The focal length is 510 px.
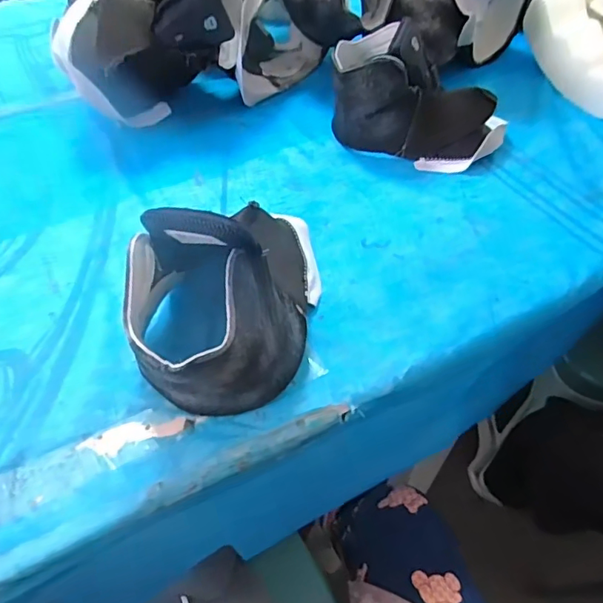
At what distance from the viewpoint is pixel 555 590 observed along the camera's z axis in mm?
1158

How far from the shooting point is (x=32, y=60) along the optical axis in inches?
39.33

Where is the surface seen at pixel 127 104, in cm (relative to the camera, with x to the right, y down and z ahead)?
(-25.4, -28.8, 75.3)

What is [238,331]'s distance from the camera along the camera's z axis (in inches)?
16.56

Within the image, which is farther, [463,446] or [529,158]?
[463,446]

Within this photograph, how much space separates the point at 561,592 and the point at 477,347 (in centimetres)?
90.1

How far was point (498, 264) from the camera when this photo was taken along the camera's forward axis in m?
0.647

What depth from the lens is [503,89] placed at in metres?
0.908

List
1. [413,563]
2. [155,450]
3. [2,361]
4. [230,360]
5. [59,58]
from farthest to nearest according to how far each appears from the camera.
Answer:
[59,58], [413,563], [2,361], [155,450], [230,360]

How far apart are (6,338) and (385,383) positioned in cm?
40.9

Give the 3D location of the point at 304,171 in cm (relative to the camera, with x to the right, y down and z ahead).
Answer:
(0.4, -19.0, 75.2)

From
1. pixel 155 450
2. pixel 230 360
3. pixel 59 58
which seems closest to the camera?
pixel 230 360

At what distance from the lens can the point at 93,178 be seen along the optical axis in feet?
2.441

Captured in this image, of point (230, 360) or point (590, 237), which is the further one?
point (590, 237)

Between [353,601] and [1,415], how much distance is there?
0.460 m

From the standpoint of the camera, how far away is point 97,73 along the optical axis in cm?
72.0

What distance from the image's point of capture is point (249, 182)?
73.3cm

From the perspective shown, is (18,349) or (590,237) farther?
(590,237)

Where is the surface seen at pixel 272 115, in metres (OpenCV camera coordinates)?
(-0.046, -0.300, 0.832)

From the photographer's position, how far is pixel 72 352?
21.47 inches

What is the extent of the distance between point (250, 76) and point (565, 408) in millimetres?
717

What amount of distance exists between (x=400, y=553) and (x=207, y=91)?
774mm

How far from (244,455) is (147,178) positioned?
44.8 cm
